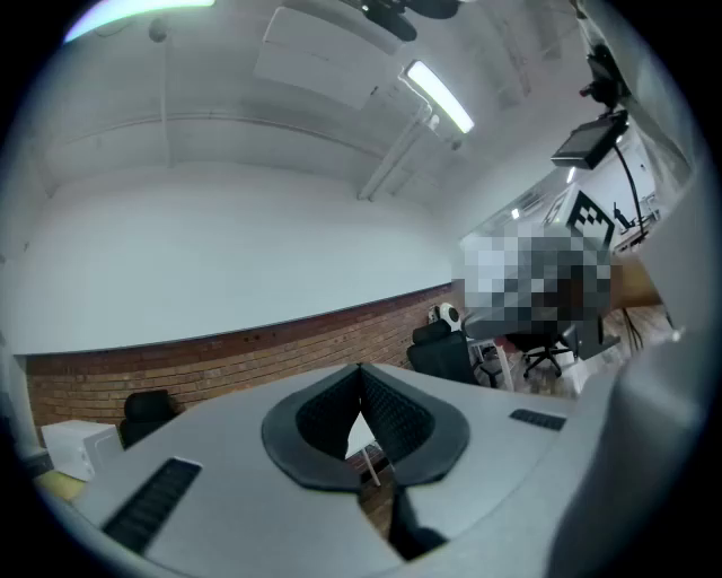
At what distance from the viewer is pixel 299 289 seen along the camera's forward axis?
1195 millimetres

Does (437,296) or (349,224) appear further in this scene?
(437,296)

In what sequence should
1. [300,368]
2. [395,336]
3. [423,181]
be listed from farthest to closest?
[423,181] → [395,336] → [300,368]

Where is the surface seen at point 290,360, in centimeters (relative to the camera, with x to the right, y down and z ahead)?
(-48.0, 52.1, 109.4)

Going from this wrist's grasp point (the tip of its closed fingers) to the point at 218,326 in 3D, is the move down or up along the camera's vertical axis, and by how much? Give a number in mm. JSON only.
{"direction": "down", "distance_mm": 183}

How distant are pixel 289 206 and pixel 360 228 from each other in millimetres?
780

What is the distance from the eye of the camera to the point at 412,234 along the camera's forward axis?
2.435m

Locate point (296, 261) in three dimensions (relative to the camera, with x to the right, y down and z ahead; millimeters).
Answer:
(-486, -195, 1266)

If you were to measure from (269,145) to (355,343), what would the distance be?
6.858 ft

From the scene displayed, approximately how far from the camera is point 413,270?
2069 millimetres

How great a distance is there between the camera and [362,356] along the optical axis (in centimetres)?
139.4

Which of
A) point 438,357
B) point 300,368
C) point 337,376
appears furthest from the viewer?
point 438,357

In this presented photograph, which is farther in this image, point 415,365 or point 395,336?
point 395,336

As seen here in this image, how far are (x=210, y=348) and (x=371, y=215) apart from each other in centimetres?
209.9

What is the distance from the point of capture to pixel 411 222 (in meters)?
2.577

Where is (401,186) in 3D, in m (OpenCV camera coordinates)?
(0.707, -1.682, 2.591)

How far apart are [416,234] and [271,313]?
2.311 metres

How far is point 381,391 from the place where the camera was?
3.26 inches

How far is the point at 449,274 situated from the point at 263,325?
269.9 centimetres

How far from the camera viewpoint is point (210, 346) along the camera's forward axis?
85.3 cm

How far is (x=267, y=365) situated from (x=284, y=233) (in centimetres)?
101.3

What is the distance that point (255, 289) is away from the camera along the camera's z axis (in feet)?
3.354

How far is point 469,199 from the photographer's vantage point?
2.712 meters

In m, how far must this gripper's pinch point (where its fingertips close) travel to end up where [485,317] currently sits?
0.102

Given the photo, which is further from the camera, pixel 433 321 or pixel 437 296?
pixel 437 296

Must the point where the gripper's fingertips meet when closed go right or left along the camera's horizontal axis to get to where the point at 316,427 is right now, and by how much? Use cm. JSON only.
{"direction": "left", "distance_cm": 2.9}

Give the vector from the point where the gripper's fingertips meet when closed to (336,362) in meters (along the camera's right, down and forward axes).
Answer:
(-0.182, 0.543, 1.147)
